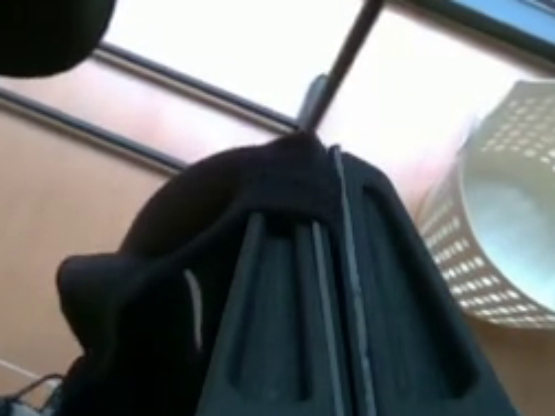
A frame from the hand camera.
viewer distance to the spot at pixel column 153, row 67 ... 4.6 feet
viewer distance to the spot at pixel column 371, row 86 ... 4.8 feet
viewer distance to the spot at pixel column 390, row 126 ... 4.8 feet
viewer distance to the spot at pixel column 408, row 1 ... 5.0 feet
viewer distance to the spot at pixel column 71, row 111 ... 4.5 feet
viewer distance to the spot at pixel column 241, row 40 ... 4.8 feet
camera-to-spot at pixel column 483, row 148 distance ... 4.4 feet
